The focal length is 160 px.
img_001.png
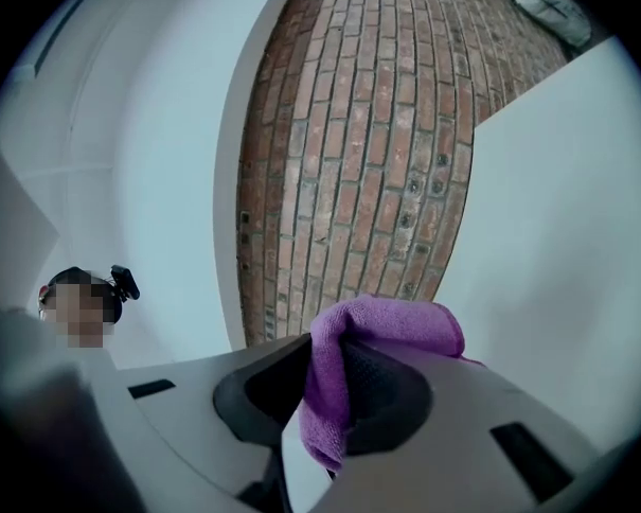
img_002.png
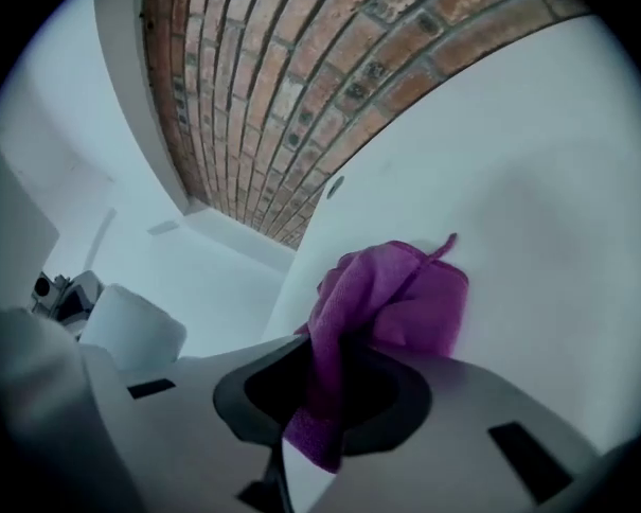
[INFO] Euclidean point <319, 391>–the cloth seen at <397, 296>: 2.8 in
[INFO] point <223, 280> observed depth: 39.7 in
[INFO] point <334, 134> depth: 12.6 in
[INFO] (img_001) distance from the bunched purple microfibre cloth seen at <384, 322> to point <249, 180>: 23.0 in
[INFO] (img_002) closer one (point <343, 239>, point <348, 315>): Point <348, 315>
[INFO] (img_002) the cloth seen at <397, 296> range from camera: 3.5 in
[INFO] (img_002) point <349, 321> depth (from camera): 3.3 in
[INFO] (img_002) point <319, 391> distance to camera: 2.9 in
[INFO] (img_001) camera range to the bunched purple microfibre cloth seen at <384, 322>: 2.9 in
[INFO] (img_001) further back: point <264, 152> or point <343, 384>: Point <264, 152>
